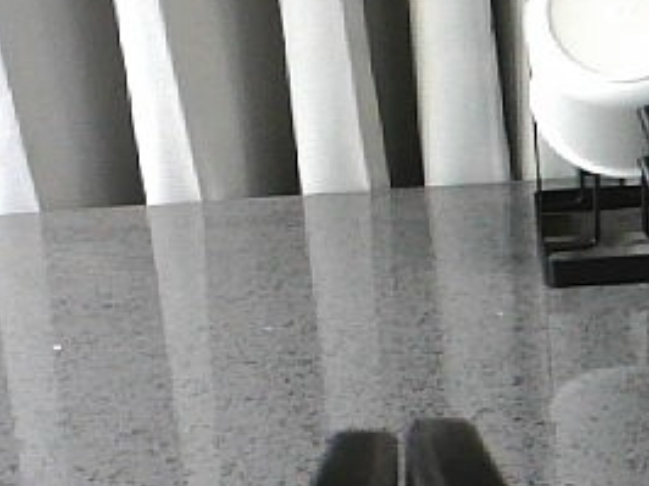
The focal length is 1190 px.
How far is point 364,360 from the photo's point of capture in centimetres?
52.0

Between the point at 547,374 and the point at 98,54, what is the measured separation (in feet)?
1.492

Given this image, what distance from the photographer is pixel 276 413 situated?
48.0 cm

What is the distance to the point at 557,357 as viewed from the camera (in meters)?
0.499

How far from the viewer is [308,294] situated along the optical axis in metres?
0.609

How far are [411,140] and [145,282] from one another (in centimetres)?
23.5

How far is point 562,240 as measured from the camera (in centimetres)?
62.9

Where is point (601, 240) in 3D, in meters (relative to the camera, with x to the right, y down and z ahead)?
(0.145, -0.001, 0.617)

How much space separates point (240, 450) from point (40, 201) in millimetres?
414

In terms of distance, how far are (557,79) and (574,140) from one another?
0.046 meters

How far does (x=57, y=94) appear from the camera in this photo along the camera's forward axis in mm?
813

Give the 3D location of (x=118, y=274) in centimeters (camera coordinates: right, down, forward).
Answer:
(-11.3, 1.7, 67.2)

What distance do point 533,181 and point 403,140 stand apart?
0.097 meters

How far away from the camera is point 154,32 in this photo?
0.773 meters

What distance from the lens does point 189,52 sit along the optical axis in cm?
78.1

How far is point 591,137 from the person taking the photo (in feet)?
1.784

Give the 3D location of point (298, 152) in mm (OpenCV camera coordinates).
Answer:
(-17, -61, 806)

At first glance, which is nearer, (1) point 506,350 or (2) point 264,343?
(1) point 506,350

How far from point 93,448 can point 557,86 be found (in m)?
0.249
